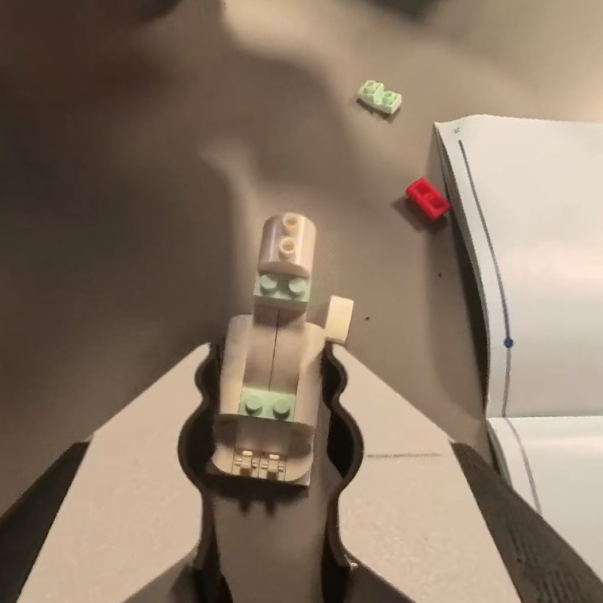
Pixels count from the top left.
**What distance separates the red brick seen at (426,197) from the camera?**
189 millimeters

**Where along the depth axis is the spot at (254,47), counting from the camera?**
223 millimeters

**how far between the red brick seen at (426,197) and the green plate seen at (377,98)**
51 millimeters

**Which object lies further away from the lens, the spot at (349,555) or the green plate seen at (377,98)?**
the green plate seen at (377,98)

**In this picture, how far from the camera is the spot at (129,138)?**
194 millimeters

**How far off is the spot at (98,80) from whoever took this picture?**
206 millimeters

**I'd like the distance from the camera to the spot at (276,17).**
233 millimeters

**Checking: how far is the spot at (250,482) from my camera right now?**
135 millimeters

